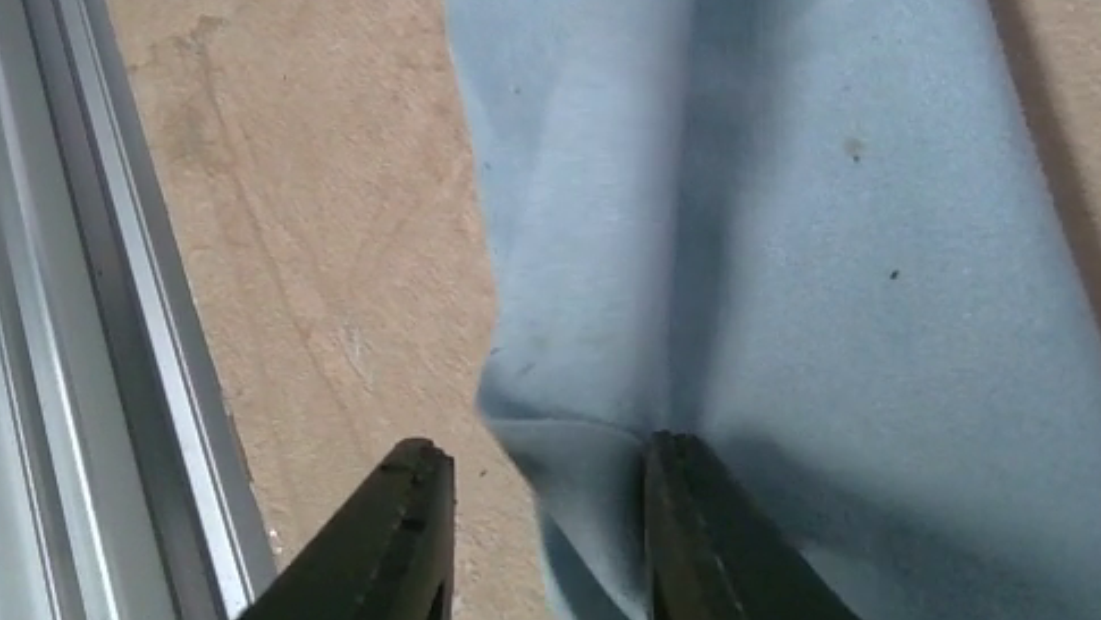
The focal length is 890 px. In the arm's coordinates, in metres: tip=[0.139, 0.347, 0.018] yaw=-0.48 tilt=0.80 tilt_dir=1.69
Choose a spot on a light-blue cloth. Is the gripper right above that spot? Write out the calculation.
Light-blue cloth: at (779, 241)
Going straight down, the gripper lands at: (551, 488)
Gap right in the image ≈ 0.024 m
Gap up in the image ≈ 0.026 m
Image right, in the arm's axes = (cos(yaw), sin(yaw)) = (cos(-0.48), sin(-0.48)) = (0.887, -0.462)
Image up, in the arm's axes = (-sin(yaw), cos(yaw)) = (0.462, 0.887)
Move = gap right · image right + gap up · image up = 0.024 · (0.887, -0.462) + 0.026 · (0.462, 0.887) = (0.033, 0.012) m
New position = tip + move = (0.139, 0.347) + (0.033, 0.012) = (0.172, 0.359) m
Distance to move = √(0.033² + 0.012²) = 0.035 m
Lined up (within 0.02 m)? 0.035 ≥ 0.02, so no
